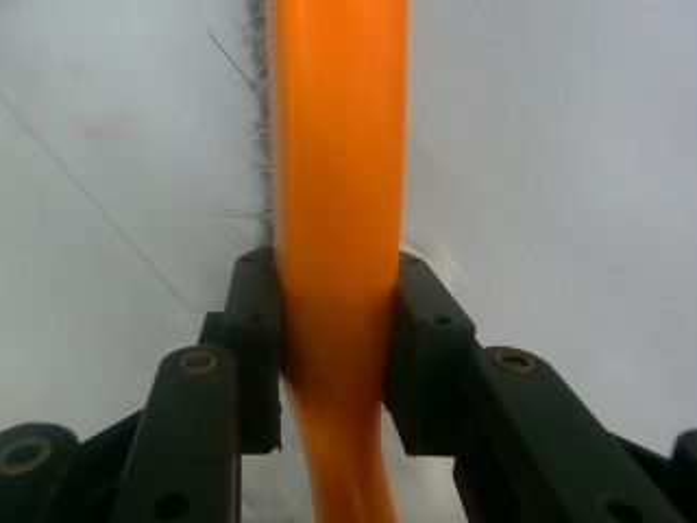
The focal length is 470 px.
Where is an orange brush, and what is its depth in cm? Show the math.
Pixel: (336, 164)
Edge pixels: (275, 261), (397, 261)
Apparent size = 397 - 275 = 122 px
Real size: about 2.3 cm
Depth = focal length * real size / apparent size = 470 * 2.3 / 122 = 8.9 cm
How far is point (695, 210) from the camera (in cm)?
12.8
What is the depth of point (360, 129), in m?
0.081
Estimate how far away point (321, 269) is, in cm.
8.6
